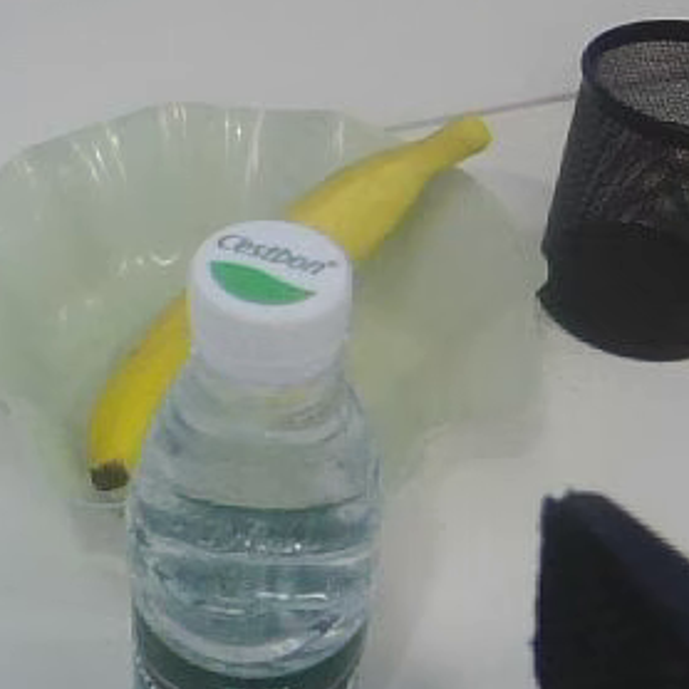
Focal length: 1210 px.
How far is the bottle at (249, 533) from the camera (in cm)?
26.6
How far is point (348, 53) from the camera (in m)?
0.649
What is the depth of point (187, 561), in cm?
26.0
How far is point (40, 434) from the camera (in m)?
0.377
